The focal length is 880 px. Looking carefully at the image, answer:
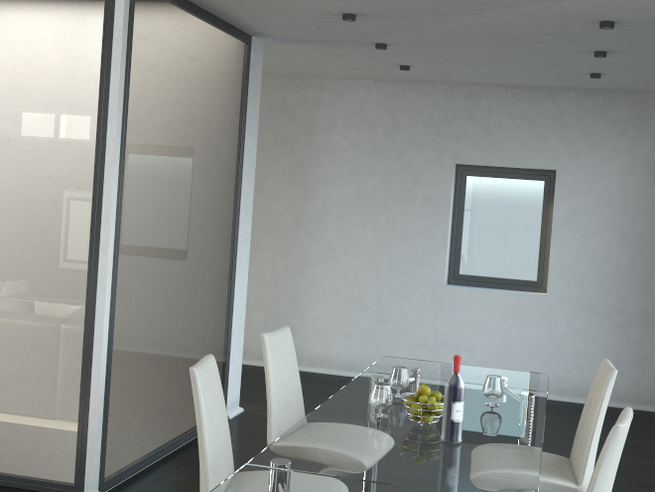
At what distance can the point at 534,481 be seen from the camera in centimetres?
288

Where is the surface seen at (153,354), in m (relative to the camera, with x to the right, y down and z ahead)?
(-0.99, 0.62, 5.12)

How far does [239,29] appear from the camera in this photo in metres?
5.94

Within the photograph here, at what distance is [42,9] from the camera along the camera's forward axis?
4.57 meters

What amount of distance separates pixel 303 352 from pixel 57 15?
439cm

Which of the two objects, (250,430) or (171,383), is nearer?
(171,383)

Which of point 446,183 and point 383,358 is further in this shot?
point 446,183

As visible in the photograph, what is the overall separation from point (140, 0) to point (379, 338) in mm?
4252

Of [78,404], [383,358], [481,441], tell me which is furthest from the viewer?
[383,358]

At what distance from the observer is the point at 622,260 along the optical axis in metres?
7.42

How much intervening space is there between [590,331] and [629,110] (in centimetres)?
192

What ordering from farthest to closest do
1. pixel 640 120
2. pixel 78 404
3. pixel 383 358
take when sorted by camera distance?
pixel 640 120 → pixel 383 358 → pixel 78 404

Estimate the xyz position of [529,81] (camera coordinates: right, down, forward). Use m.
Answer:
(1.68, -1.37, 7.20)

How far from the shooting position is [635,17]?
461cm

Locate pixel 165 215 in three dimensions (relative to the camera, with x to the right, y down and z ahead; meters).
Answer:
(-0.93, -0.18, 5.11)

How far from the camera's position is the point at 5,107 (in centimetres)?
464

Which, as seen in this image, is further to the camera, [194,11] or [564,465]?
[194,11]

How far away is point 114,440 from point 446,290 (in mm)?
3811

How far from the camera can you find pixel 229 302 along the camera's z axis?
20.4 ft

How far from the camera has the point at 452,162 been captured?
777 centimetres

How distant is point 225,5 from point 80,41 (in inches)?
39.9

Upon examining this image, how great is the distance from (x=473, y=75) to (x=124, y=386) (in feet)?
12.8

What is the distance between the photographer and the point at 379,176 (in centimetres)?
795
